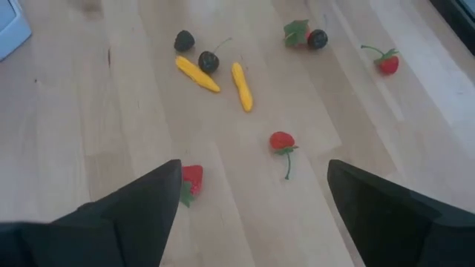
To approach the red toy strawberry near (387,62), should a gripper at the image's centre head left or right in the picture? Answer: right
Would the green stem near (364,47) mostly fit inside a crop of the image's right half? Answer: yes
